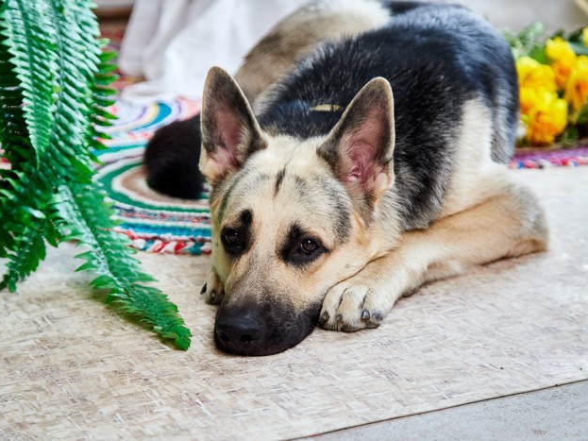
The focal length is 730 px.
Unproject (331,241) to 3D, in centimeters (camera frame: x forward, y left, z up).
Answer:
(230, -12, -7)

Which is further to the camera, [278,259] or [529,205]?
[529,205]

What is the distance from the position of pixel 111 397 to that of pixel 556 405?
1146 mm

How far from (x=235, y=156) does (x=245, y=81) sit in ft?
4.40

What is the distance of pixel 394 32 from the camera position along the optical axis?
3.11 meters

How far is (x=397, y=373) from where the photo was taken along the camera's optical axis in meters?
2.03

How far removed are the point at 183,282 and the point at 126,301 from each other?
0.38 metres

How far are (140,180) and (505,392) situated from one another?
228 centimetres

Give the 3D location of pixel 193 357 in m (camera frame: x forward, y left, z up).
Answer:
(2.12, 0.29, -0.40)

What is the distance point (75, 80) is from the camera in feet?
7.60

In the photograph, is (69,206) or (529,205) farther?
(529,205)

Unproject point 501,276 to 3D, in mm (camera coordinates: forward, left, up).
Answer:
(2696, -761, -204)

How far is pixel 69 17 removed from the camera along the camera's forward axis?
2.27 meters

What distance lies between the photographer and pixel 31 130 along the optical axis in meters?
2.21

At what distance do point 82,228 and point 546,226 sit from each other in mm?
1715

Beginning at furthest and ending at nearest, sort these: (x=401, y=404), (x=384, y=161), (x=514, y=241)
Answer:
1. (x=514, y=241)
2. (x=384, y=161)
3. (x=401, y=404)

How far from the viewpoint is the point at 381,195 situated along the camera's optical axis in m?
2.49

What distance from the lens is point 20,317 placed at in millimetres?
2359

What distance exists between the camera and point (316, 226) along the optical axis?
2250 mm

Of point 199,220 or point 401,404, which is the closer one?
point 401,404

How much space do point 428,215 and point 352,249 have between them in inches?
16.0

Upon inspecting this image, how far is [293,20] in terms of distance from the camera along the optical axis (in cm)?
386

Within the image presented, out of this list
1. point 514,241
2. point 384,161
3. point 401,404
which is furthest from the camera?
point 514,241
